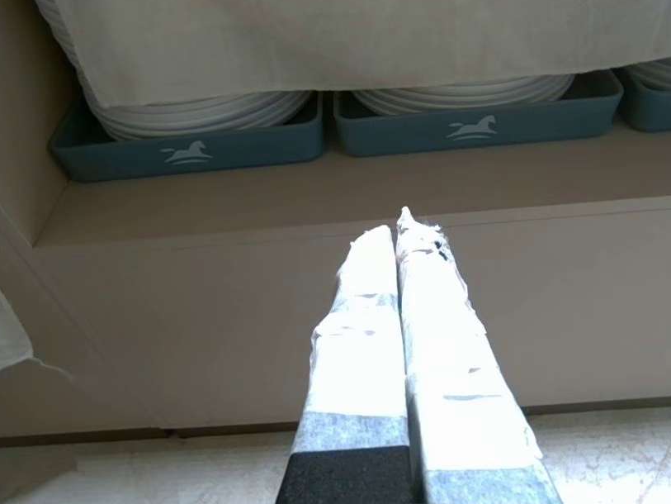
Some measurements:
**Question:** Point 507,304 vs point 602,178: is the first one farther from the camera?
**Answer:** Yes

**Question:** Find the depth of point 127,56. I need it in mm.
**Answer:** 427mm

**Question:** From where this photo was taken, how far away is point 510,31 (mm)?
**Answer:** 407mm

